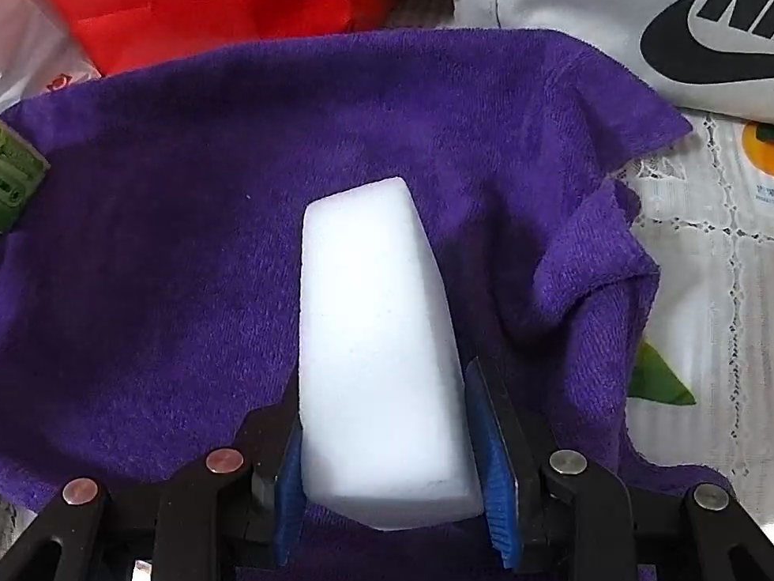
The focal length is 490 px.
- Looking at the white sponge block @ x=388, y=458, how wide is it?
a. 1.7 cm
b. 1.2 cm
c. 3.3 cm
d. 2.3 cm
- c
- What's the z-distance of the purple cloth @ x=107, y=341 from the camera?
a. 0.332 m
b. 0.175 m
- b
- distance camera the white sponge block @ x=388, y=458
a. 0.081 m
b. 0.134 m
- a
